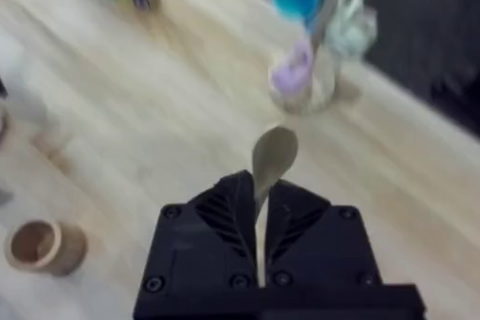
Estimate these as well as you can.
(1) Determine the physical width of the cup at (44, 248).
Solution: About 5.6 cm.
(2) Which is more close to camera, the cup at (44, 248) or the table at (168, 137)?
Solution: The cup.
